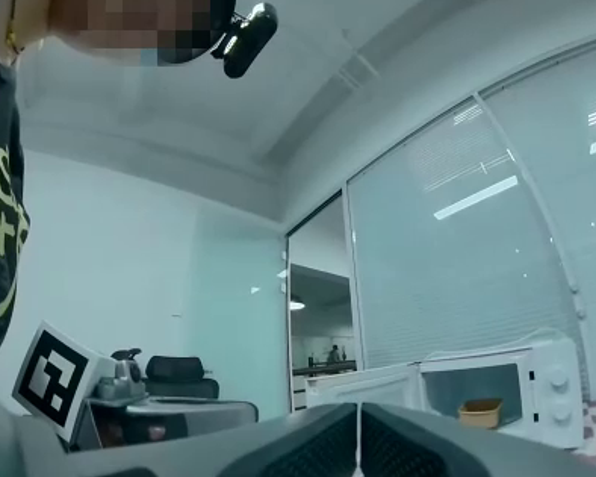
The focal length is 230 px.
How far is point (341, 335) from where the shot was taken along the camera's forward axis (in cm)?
170.3

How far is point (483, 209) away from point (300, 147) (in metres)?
2.365

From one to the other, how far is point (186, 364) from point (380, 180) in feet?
5.674

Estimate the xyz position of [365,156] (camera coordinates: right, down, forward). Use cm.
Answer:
(48.8, -64.4, 170.8)

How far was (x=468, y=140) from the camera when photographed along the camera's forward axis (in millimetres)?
1006

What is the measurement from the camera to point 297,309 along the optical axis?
2.106m

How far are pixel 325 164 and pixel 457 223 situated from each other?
1.464 metres

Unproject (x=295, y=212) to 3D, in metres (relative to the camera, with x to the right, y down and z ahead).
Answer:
(-0.026, -0.261, 2.379)

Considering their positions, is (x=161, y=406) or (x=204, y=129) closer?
(x=161, y=406)

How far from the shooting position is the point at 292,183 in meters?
2.656

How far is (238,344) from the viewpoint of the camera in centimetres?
169.5

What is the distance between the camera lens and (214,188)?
242.3 centimetres

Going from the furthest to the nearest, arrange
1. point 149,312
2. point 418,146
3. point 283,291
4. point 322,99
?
point 322,99
point 283,291
point 149,312
point 418,146

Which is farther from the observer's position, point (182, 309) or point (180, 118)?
point (180, 118)

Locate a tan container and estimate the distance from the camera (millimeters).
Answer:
(483,412), 330 millimeters

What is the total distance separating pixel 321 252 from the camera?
93.50 inches

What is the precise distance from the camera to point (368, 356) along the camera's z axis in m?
1.115

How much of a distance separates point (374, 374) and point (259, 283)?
1.702 meters
